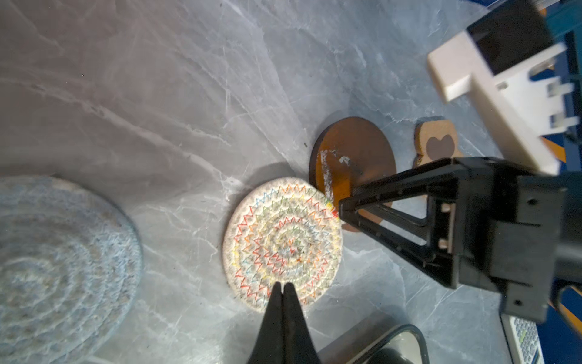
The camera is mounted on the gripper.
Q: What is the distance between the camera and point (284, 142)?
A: 18.4 centimeters
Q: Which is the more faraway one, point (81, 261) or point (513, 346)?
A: Point (513, 346)
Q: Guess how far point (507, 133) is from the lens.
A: 11.2 centimeters
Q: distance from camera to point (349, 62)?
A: 22.2 centimeters
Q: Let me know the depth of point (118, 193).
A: 13.1 centimeters
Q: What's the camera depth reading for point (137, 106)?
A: 13.7 centimeters
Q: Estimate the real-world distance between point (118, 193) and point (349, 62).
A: 23.6 centimeters
